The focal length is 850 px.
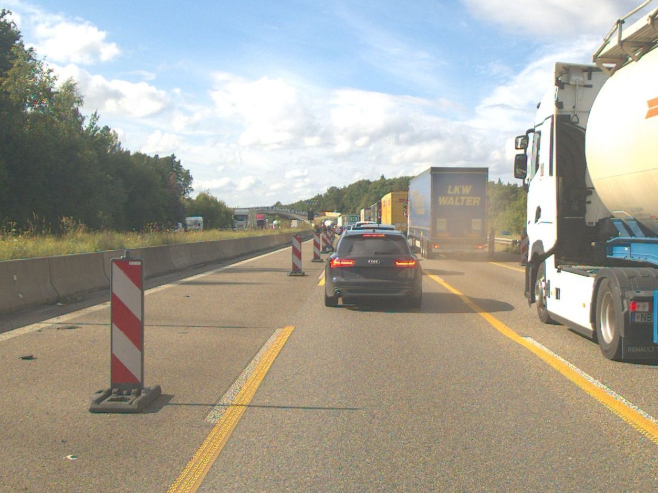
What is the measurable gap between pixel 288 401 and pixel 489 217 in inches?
1203

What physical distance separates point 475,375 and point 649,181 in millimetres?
2744

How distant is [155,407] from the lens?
7252mm

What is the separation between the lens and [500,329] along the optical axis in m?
12.7

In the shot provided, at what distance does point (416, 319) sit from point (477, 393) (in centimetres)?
619

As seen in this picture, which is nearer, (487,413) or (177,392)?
(487,413)

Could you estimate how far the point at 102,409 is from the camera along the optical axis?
7184 mm

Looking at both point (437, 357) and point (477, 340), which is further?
point (477, 340)

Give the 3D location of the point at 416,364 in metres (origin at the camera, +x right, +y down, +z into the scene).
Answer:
(0.98, 1.25, 9.43)

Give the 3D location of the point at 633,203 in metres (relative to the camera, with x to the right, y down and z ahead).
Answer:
(3.62, -0.49, 9.94)

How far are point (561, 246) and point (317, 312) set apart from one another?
14.5ft

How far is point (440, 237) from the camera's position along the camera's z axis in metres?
37.4

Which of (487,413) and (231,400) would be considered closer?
(487,413)

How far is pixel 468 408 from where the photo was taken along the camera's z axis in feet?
23.4

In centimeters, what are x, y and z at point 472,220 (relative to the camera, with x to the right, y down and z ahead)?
(640, -112, 3738)

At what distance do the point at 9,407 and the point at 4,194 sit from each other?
214ft

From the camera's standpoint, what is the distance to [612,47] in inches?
405

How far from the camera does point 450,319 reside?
14017 mm

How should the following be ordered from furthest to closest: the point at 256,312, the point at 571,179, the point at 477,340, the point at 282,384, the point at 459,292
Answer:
1. the point at 459,292
2. the point at 256,312
3. the point at 571,179
4. the point at 477,340
5. the point at 282,384

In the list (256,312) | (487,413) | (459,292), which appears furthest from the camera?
(459,292)

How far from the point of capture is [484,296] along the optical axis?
18.7m

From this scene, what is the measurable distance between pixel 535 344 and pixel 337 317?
4111 mm

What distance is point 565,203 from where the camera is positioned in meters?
12.3
